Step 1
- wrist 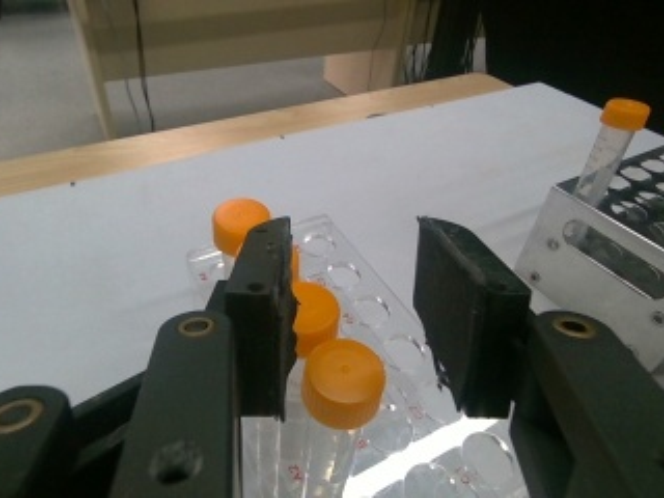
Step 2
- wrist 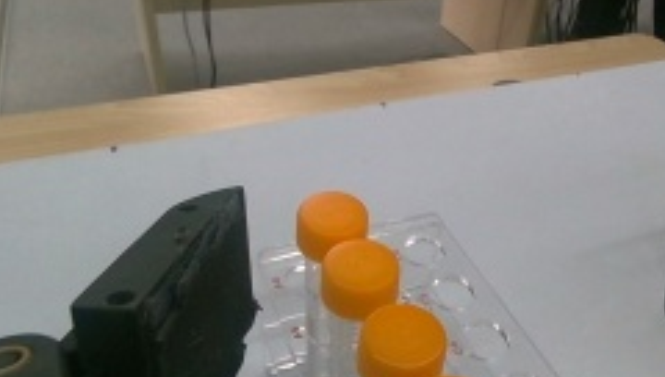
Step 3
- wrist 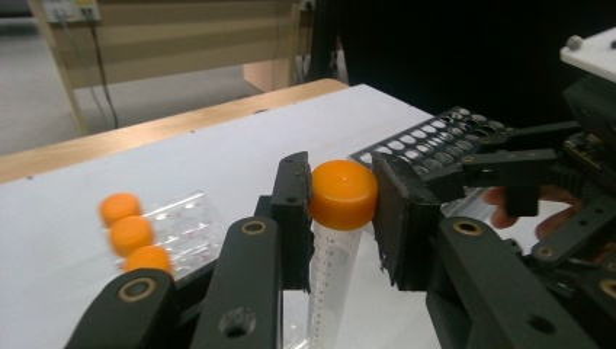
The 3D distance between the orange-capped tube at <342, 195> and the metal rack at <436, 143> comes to 12 in.
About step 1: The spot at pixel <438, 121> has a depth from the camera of 20 in.
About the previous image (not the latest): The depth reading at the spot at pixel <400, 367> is 5 in.
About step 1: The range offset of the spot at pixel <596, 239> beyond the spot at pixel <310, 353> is 7 in.
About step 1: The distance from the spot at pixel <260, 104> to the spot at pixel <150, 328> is 78 in.
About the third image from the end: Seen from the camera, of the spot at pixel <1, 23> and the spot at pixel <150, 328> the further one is the spot at pixel <1, 23>.
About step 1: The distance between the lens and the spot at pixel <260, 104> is 83 in.
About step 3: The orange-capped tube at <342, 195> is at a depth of 4 in.
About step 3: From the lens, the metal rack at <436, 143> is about 14 in away.
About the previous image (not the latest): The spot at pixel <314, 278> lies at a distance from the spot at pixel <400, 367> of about 2 in.
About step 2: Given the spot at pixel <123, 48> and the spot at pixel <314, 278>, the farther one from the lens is the spot at pixel <123, 48>.
